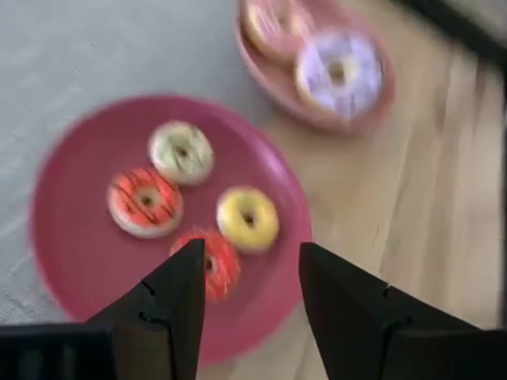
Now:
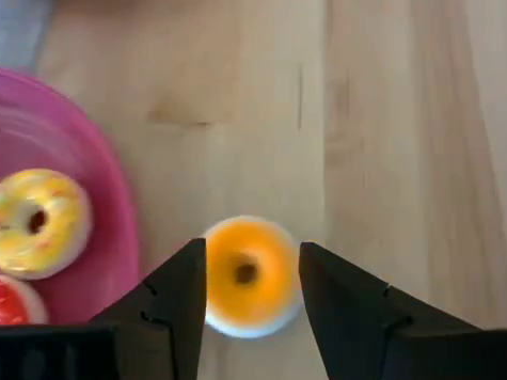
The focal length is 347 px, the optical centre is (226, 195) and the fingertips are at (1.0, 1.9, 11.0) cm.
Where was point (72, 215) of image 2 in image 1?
[271, 227]
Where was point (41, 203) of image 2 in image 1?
[259, 211]
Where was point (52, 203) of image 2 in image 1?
[265, 215]
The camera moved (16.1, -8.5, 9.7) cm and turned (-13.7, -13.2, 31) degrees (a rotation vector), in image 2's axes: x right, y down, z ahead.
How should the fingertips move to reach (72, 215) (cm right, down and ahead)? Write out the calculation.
Match in image 1: (271, 227)
Lens distortion: small
With the camera's turn undone = (271, 227) rotated by (13.7, 13.2, -31) degrees = (342, 94)
Parallax in x = 342 − 72 = 270 px
Pixels from centre = 342 − 226 = 116 px
Depth = (focal length × move right − pixels from centre × move ahead) ÷ parallax = (347 × 16.1 − 116 × 9.7) ÷ 270 = (5586.7 − 1125.2) ÷ 270 = 4461.5 ÷ 270 = 16.5 cm
Right of the camera = (x − centre x) × depth ÷ focal length = (72 − 226) × 16.5 ÷ 347 = -7.3 cm
Down from the camera = (y − centre y) × depth ÷ focal length = (215 − 195) × 16.5 ÷ 347 = 1.0 cm
From the fingertips = (right, down, depth) − fingertips = (-7.3, 1.0, 16.5) − (1.0, 1.9, 11.0) = (-8.3, -0.9, 5.5) cm
Would closing now pinch that exact spot? no
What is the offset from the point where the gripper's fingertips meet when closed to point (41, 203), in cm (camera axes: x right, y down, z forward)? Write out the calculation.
Match in image 1: (259, 211)
Lens distortion: small
With the camera's turn undone = (259, 211) rotated by (13.7, 13.2, -31) degrees = (322, 86)
Parallax in x = 322 − 41 = 281 px
Pixels from centre = 322 − 226 = 96 px
Depth = (focal length × move right − pixels from centre × move ahead) ÷ parallax = (347 × 16.1 − 96 × 9.7) ÷ 281 = (5586.7 − 931.2) ÷ 281 = 4655.5 ÷ 281 = 16.6 cm
Right of the camera = (x − centre x) × depth ÷ focal length = (41 − 226) × 16.6 ÷ 347 = -8.9 cm
Down from the camera = (y − centre y) × depth ÷ focal length = (203 − 195) × 16.6 ÷ 347 = 0.4 cm
From the fingertips = (right, down, depth) − fingertips = (-8.9, 0.4, 16.6) − (1.0, 1.9, 11.0) = (-9.9, -1.5, 5.6) cm
Would closing now pinch that exact spot? no
